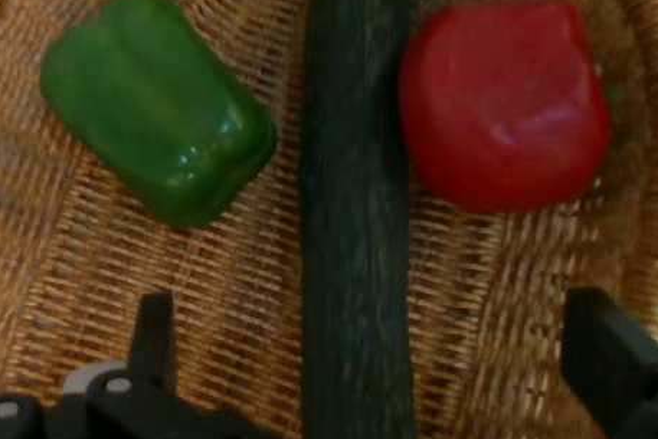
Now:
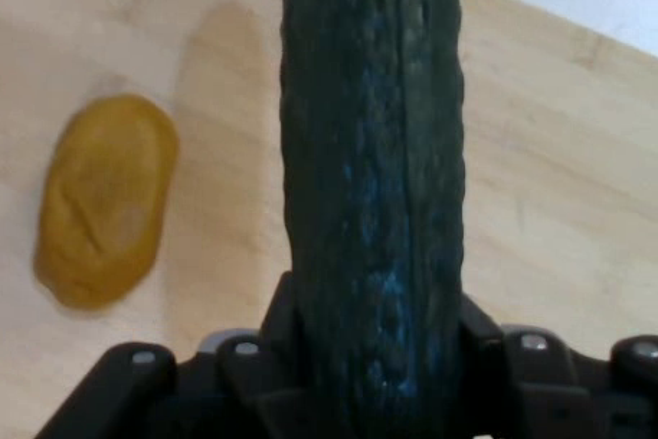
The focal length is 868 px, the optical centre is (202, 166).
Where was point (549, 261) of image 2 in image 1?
out of view
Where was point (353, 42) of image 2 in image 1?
moved
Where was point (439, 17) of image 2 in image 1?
moved
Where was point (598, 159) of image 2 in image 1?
out of view
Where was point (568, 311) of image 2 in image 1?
out of view
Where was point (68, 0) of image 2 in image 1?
out of view
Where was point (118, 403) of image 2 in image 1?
on the gripper
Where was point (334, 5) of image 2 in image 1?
moved
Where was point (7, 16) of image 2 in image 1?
out of view
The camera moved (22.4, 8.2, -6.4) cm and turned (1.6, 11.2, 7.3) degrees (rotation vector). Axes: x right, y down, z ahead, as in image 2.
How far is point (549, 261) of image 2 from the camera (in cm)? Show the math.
Same point in image 1: out of view, so can't triangulate
Estimated depth ~ 36.8 cm
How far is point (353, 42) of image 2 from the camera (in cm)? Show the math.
Same point in image 1: it moved, so can't triangulate
Estimated depth ~ 14.5 cm
